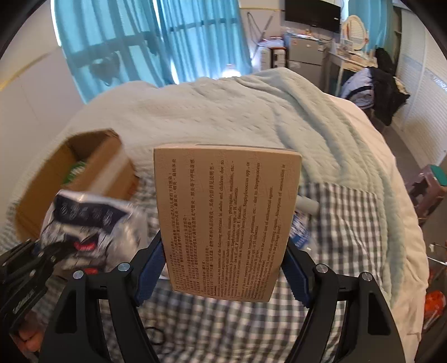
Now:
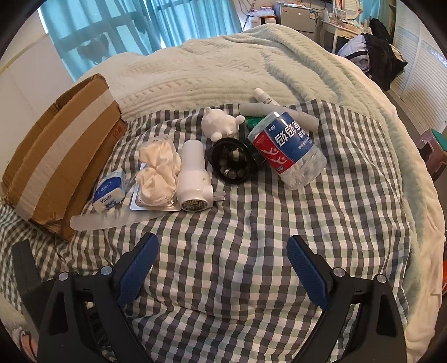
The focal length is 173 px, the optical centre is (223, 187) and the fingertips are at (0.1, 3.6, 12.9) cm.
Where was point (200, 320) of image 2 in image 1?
[208, 357]
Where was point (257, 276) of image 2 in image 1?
[254, 334]
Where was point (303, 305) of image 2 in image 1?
[285, 351]
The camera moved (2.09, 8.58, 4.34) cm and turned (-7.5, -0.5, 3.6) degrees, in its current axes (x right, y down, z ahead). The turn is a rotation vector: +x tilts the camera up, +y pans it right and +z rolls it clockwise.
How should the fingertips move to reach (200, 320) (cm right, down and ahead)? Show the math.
In image 1: (208, 357)
Lens distortion: too large to triangulate
Depth ≈ 15.6 cm
Right of the camera ≈ -2.7 cm
Down from the camera ≈ 15.5 cm
Offset = (right, down, depth) - fingertips = (-2.7, 15.5, 15.6) - (0.1, 3.6, 12.9) = (-2.8, 11.9, 2.7) cm
Between the fingers? no
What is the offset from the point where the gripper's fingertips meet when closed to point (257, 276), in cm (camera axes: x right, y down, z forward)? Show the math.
In image 1: (254, 334)
Lens distortion: too large to triangulate
Depth ≈ 14.5 cm
Right of the camera ≈ 3.2 cm
Down from the camera ≈ 8.4 cm
Offset = (right, down, depth) - fingertips = (3.2, 8.4, 14.5) - (0.1, 3.6, 12.9) = (3.1, 4.8, 1.6) cm
Between the fingers? no
